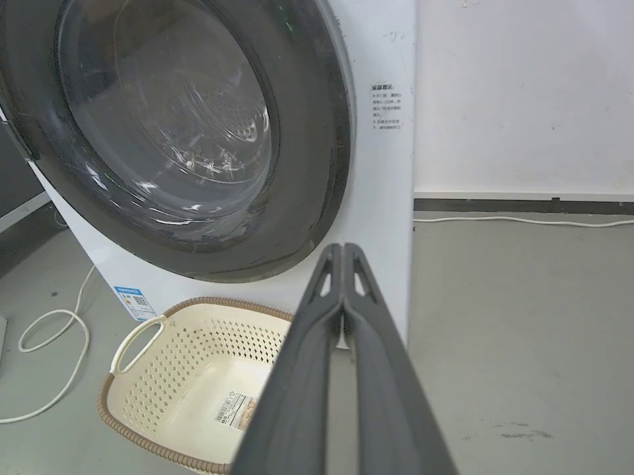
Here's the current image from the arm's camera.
**Question:** depth from camera for the door at (172, 132)
I need it in millimeters. Leave out the unit.
**Answer:** 465

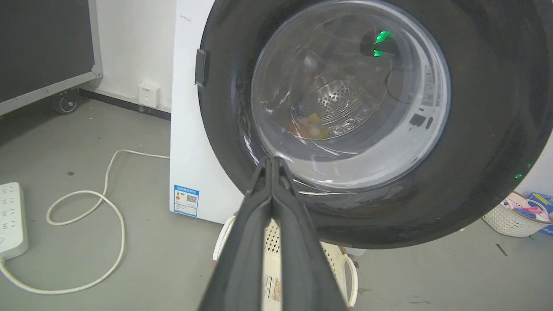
**Question:** depth from camera for the spot at (39, 72)
I need it in millimeters. Leave out the unit.
**Answer:** 690

